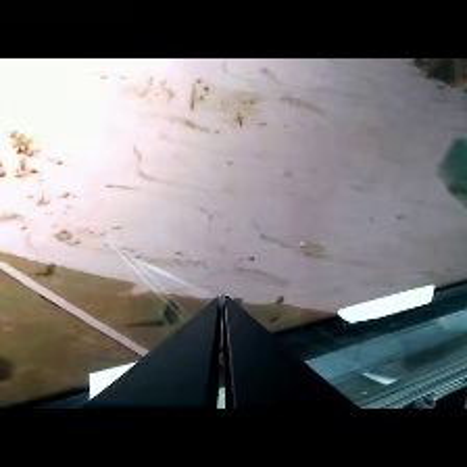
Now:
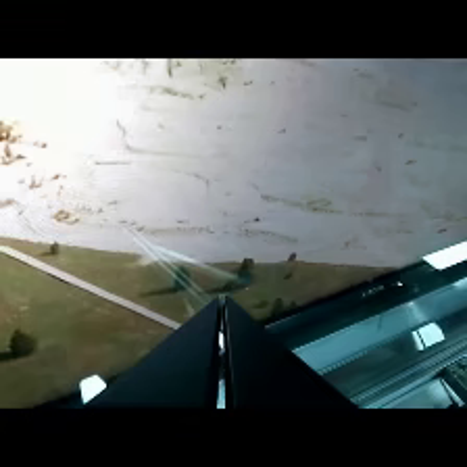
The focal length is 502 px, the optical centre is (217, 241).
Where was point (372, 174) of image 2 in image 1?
[364, 224]
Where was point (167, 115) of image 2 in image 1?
[183, 146]
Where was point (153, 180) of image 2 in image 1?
[159, 209]
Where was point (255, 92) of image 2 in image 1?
[268, 134]
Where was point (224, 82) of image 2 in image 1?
[241, 120]
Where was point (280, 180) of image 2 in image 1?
[280, 221]
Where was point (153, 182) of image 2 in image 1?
[159, 211]
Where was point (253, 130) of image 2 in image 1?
[261, 170]
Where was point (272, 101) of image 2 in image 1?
[282, 144]
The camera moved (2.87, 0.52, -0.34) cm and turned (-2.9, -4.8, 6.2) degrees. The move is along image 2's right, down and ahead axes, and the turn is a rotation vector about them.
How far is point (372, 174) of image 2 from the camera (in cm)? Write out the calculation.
Match in image 1: (364, 224)
Lens distortion: small
With the camera's turn undone = (364, 224) rotated by (2.9, 4.8, -6.2) degrees = (407, 179)
Disparity in x = 407 − 372 = 35 px
Pixels from centre = 407 − 217 = 190 px
Depth = (focal length × move right − pixels from centre × move ahead) / disparity = (502 × 2.87 − 190 × (-0.34)) / 35 = (1440.74 − (-64.6)) / 35 = 1505.34 / 35 = 43.0 cm
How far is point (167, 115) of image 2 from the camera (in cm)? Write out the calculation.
Match in image 1: (183, 146)
Lens distortion: small
With the camera's turn undone = (183, 146) rotated by (2.9, 4.8, -6.2) degrees = (213, 122)
Disparity in x = 213 − 167 = 46 px
Pixels from centre = 213 − 217 = -4 px
Depth = (focal length × move right − pixels from centre × move ahead) / disparity = (502 × 2.87 − (-4) × (-0.34)) / 46 = (1440.74 − 1.36) / 46 = 1439.38 / 46 = 31.3 cm
